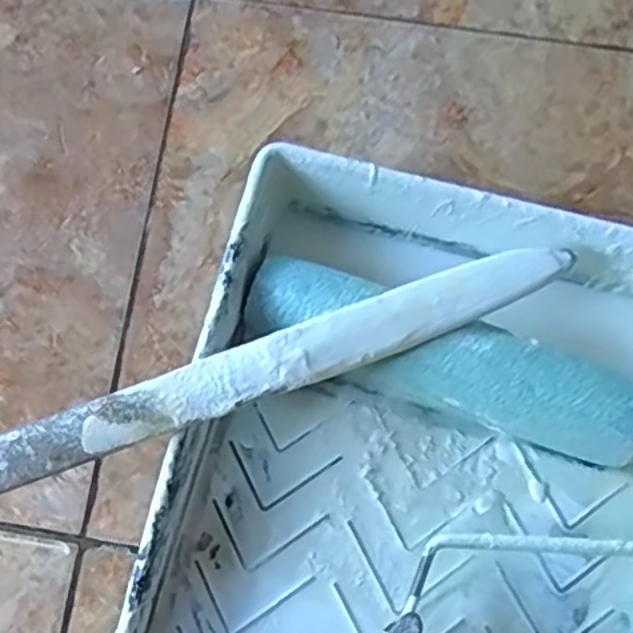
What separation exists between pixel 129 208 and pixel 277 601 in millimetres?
276

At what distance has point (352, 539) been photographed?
1.363 feet

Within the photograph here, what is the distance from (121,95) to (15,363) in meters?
0.207

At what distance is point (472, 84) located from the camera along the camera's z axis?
1.878 ft

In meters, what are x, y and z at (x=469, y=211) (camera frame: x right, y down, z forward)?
(0.087, -0.059, 0.464)

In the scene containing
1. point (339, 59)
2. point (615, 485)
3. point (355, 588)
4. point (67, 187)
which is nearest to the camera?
point (355, 588)

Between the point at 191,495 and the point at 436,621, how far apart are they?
0.152m

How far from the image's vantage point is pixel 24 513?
422 millimetres

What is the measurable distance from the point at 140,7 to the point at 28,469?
36.8 centimetres

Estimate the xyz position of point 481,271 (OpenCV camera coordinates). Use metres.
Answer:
(0.089, -0.023, 0.436)

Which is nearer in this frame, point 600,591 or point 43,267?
point 600,591

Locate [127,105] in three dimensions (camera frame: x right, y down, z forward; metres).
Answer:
(-0.135, -0.146, 0.532)

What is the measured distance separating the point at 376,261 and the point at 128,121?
0.198 meters

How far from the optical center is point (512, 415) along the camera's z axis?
428 millimetres

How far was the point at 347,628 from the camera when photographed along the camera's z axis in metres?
0.393

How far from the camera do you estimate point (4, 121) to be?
0.517m

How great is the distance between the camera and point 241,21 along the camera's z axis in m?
0.571

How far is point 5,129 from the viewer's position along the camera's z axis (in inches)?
20.29

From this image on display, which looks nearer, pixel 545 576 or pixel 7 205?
pixel 545 576

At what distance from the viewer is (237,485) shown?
41.6 cm

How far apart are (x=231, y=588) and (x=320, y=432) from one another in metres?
0.105

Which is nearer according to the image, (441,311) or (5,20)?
(441,311)

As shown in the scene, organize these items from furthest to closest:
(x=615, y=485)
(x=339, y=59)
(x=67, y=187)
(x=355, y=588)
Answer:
1. (x=339, y=59)
2. (x=67, y=187)
3. (x=615, y=485)
4. (x=355, y=588)
